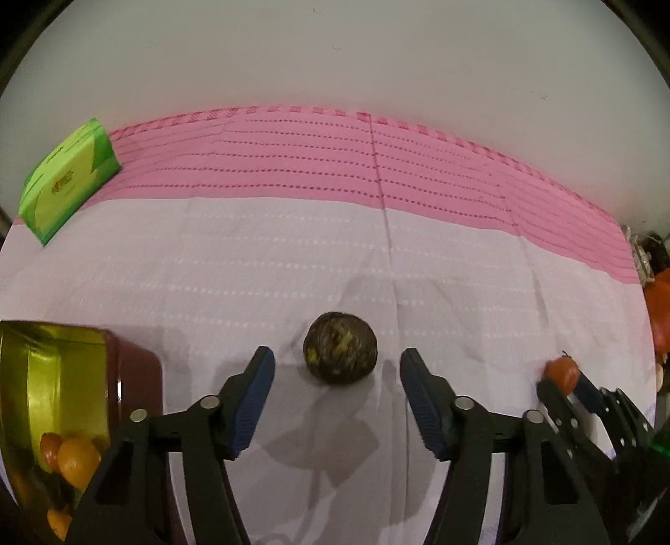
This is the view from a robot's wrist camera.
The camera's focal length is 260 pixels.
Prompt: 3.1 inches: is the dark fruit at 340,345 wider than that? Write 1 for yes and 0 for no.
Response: 0

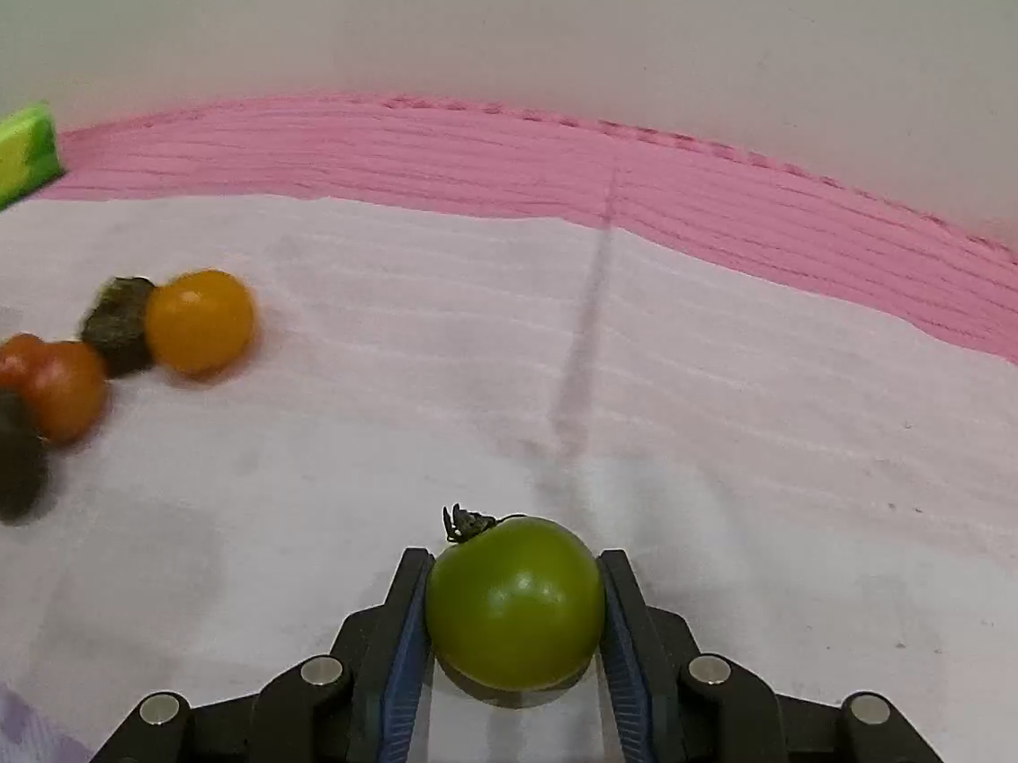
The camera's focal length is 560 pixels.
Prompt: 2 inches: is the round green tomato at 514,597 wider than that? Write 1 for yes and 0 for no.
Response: 0

